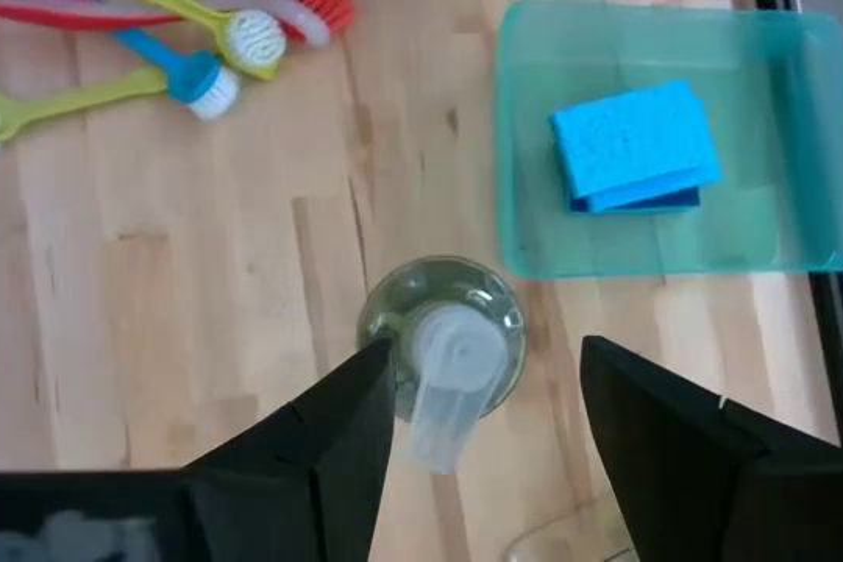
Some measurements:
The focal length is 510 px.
tcp to the blue brush at (202, 83) along the approach axis, how far
Answer in a sentence.
=> The forward offset of the blue brush at (202, 83) from the gripper's fingertips along the gripper's axis is 264 millimetres.
What is the separation between the fingertips and the slim handle at (144, 83)? Reply in plain English.
=> Straight-line range from the fingertips to the slim handle at (144, 83): 370 millimetres.
How much should the hand move in the plane perpendicular to the gripper's axis to point right at the blue brush at (202, 83)? Answer in a sentence.
=> Relative to where the gripper currently aims, the blue brush at (202, 83) lies 178 millimetres to the left and 60 millimetres up.
